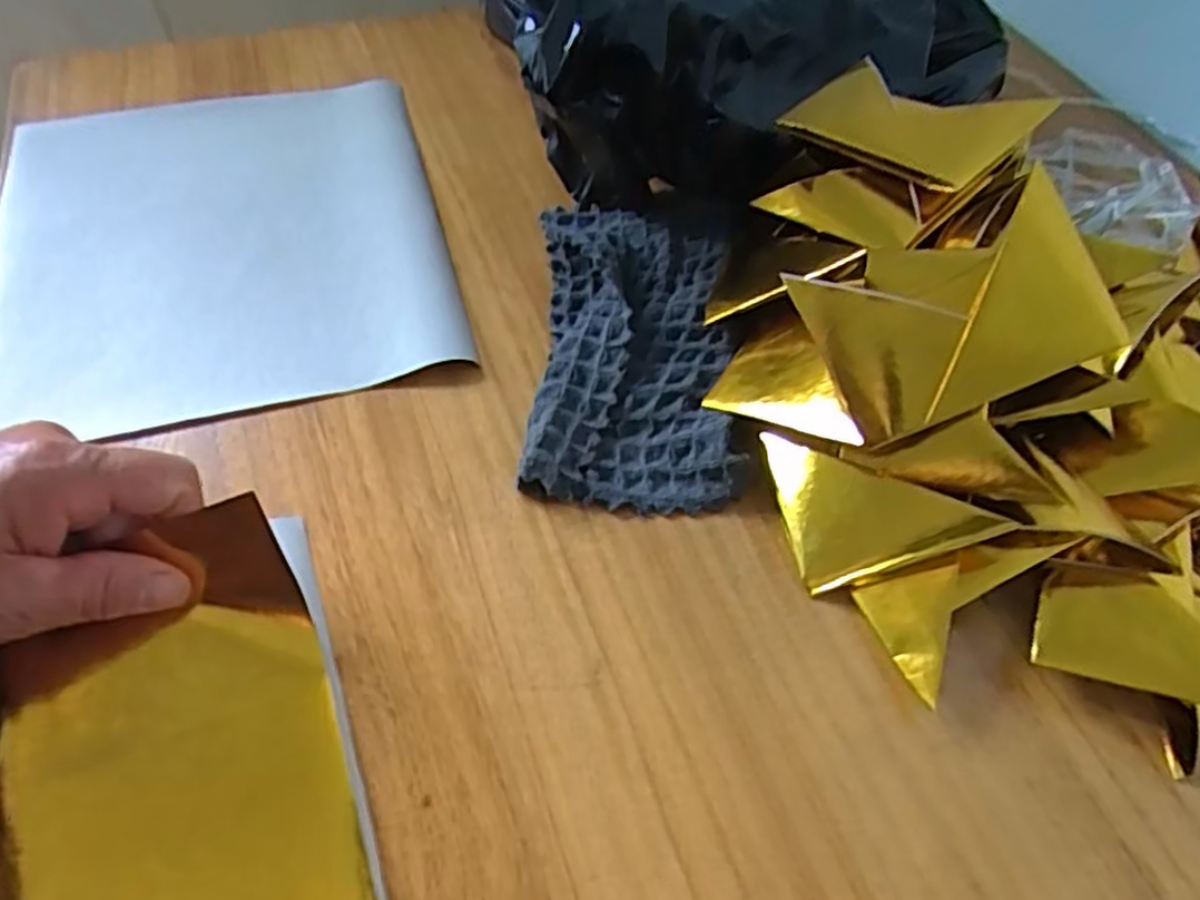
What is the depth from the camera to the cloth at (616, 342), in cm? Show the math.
Opposite edges: (630, 212), (630, 511)
Actual span across the view ≈ 13.7 cm
Apparent span = 511 - 212 = 299 px
Focal length ≈ 800 px
Depth = focal length × actual span / apparent span = 800 × 13.7 / 299 = 36.7 cm
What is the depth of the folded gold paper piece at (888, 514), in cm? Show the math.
Opposite edges: (759, 437), (1018, 528)
Actual span across the view ≈ 10.8 cm
Apparent span = √((1018 - 759)² + (528 - 437)²) = 275 px
Depth = focal length × actual span / apparent span = 800 × 10.8 / 275 = 31.4 cm
